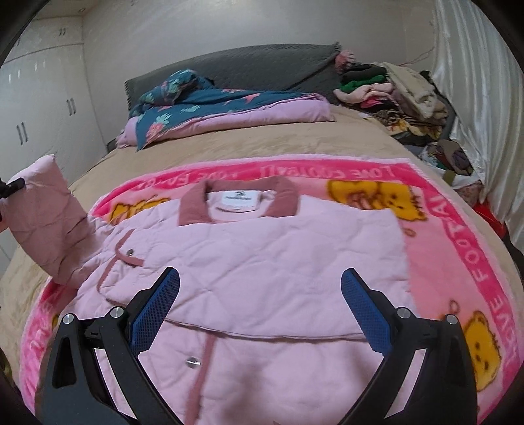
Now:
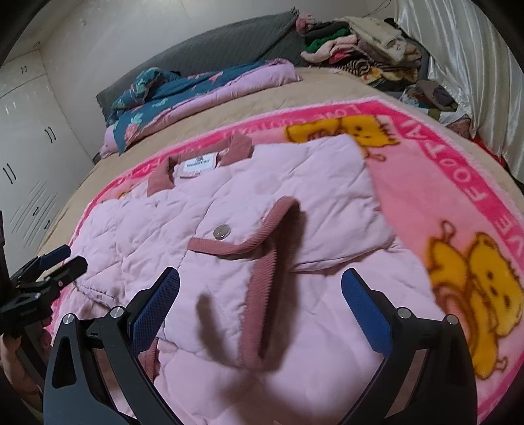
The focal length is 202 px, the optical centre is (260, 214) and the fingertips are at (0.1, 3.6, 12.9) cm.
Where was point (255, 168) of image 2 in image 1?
[312, 231]
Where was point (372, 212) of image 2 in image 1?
[406, 293]
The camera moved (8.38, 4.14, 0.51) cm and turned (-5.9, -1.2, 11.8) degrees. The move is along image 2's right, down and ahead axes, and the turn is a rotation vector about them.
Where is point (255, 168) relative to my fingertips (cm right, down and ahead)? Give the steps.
Match in image 1: (312, 231)
Lens distortion: small
With the camera's turn undone = (312, 231) rotated by (5.9, 1.2, -11.8) degrees = (317, 199)
Parallax in x = 317 - 255 = 62 px
Pixels from centre = 317 - 260 = 57 px
Depth = (focal length · move right - pixels from centre · move ahead) / parallax = (202 · 8.38 - 57 · 0.51) / 62 = (1692.76 - 29.07) / 62 = 1663.69 / 62 = 26.8 cm
Right of the camera = (x - centre x) · depth / focal length = (255 - 260) · 26.8 / 202 = -0.7 cm
Down from the camera = (y - centre y) · depth / focal length = (168 - 214) · 26.8 / 202 = -6.1 cm
Offset = (right, down, depth) - fingertips = (-0.7, -6.1, 26.8) - (0.1, 3.6, 12.9) = (-0.8, -9.7, 13.9) cm
Between the fingers? no
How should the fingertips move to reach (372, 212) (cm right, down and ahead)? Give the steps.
Match in image 1: (406, 293)
Lens distortion: too large to triangulate
Estimated depth ≈ 17.6 cm
Right of the camera ≈ 10.9 cm
Down from the camera ≈ -0.2 cm
Offset = (right, down, depth) - fingertips = (10.9, -0.2, 17.6) - (0.1, 3.6, 12.9) = (10.8, -3.8, 4.7) cm
Between the fingers? no
